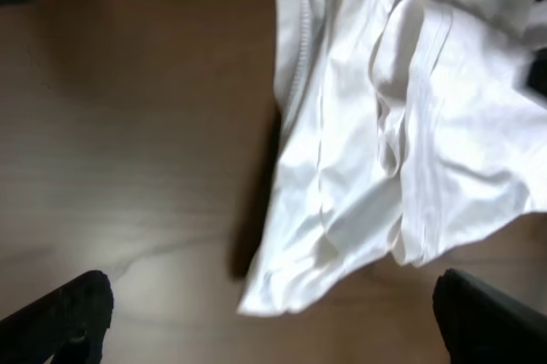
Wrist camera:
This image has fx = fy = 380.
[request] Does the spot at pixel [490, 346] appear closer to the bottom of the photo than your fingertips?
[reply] yes
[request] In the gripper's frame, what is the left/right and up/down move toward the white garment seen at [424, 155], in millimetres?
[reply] 108 mm right, 45 mm down
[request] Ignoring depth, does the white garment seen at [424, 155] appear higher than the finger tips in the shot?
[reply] yes
